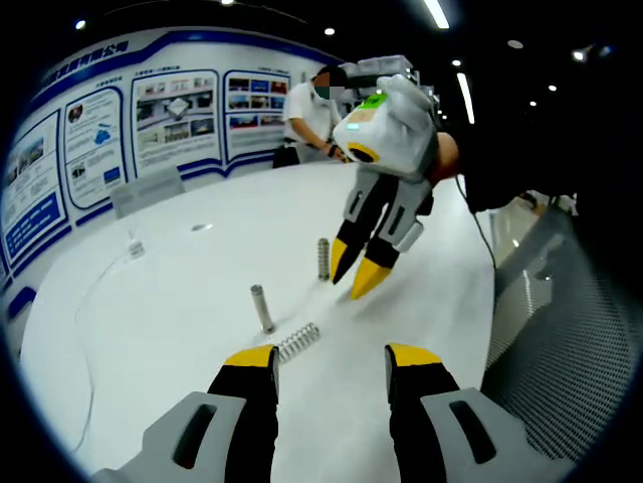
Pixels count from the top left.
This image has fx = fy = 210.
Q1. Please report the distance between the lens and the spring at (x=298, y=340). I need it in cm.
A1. 19.7 centimetres

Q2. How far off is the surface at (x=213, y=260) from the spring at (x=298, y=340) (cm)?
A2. 23.2 centimetres

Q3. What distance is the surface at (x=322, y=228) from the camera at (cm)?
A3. 44.0 centimetres

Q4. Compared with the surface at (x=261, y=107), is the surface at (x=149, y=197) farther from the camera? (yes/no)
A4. no

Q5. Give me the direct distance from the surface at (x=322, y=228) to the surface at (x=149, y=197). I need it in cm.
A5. 94.1 centimetres

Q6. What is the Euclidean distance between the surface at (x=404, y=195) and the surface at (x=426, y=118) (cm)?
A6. 7.2 centimetres

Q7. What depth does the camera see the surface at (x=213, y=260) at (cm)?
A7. 33.6 centimetres

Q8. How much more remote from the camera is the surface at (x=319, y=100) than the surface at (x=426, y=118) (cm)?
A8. 113.6 centimetres

